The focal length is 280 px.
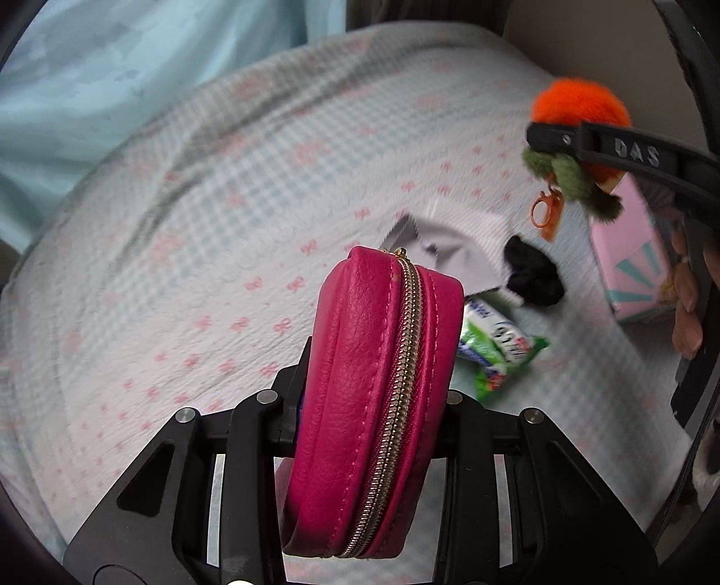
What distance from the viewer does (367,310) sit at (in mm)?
68

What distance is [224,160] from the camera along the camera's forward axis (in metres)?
0.29

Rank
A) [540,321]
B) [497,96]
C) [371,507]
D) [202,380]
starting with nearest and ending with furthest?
[371,507], [202,380], [540,321], [497,96]

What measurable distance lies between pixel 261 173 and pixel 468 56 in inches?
20.03

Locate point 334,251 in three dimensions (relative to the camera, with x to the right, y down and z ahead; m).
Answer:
(-0.023, -0.025, 0.246)

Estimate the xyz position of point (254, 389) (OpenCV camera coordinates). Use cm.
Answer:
(-8.5, 8.9, 19.9)

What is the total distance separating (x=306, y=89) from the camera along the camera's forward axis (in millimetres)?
329

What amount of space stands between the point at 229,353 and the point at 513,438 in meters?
0.21

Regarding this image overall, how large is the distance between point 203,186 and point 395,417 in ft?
1.06

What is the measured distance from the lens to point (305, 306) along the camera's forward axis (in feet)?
0.74

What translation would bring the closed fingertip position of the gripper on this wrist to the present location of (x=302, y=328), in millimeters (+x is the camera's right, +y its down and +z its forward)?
(-46, 5, 89)

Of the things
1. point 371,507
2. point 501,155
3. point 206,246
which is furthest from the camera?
point 501,155

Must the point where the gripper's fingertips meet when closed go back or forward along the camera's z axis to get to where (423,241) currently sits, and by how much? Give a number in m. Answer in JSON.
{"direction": "forward", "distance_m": 0.082}

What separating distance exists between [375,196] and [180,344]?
0.780 feet

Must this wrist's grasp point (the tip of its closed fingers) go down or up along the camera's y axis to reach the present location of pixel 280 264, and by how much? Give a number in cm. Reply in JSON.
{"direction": "up", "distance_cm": 4.8}

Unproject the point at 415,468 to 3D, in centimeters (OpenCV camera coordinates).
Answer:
(1.5, 5.0, 5.9)

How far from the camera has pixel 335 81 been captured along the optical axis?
0.34 metres

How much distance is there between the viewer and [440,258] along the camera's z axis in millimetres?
200

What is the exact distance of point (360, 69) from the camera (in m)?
0.35

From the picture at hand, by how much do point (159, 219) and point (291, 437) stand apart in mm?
312

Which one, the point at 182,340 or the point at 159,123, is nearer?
the point at 182,340

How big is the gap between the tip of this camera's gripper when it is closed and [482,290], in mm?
107

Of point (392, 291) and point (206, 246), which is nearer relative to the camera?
point (392, 291)

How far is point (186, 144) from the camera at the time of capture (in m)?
0.28

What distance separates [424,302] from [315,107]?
0.36m

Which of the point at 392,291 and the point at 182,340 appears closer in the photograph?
the point at 392,291

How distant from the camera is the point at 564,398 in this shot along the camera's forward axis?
0.19 m
